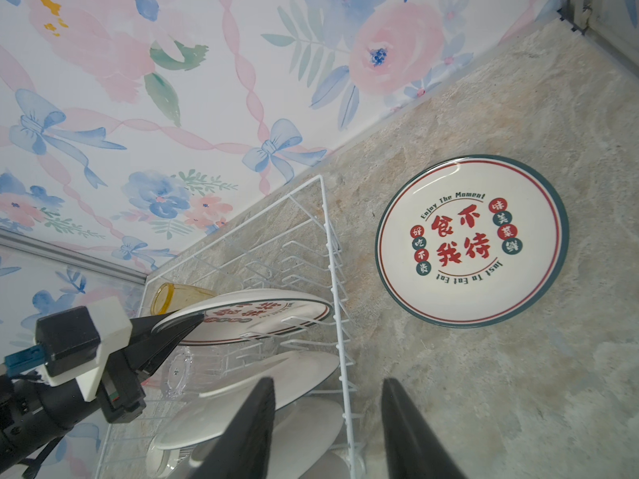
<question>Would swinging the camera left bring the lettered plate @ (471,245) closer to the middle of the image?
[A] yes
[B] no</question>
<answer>B</answer>
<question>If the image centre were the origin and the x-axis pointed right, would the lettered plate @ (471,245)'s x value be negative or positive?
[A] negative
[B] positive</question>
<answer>B</answer>
